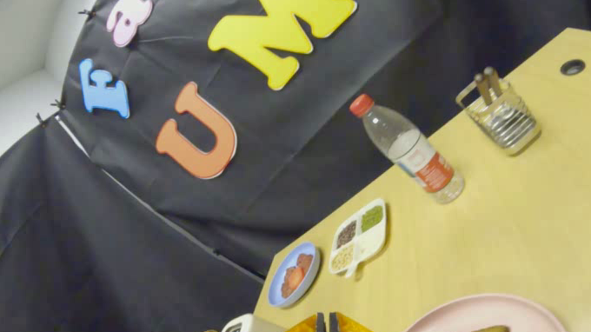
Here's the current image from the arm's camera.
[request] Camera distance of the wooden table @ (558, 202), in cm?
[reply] 22.0cm
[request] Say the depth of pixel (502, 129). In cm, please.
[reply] 33.5cm
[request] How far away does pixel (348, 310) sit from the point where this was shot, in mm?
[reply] 419mm
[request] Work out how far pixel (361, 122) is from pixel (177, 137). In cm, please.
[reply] 63.0cm
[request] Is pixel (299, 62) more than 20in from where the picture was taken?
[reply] yes
